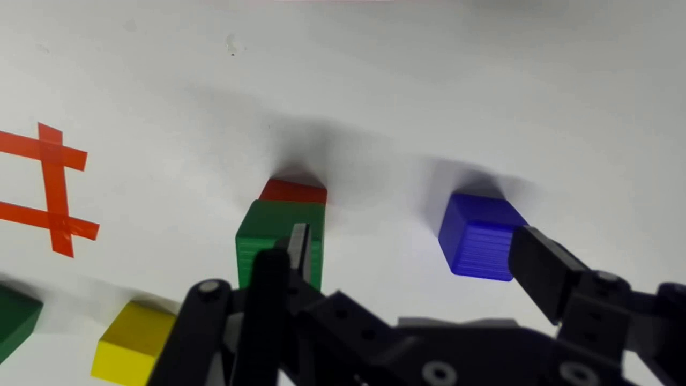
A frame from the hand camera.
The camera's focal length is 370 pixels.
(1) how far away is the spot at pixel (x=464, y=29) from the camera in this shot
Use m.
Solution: It's about 0.254 meters away.
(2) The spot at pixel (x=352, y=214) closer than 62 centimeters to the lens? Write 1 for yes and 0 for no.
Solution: 1
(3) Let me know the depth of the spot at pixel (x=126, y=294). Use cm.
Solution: 35.8 centimeters, roughly.
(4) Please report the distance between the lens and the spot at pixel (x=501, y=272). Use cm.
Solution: That's 27.9 centimeters.
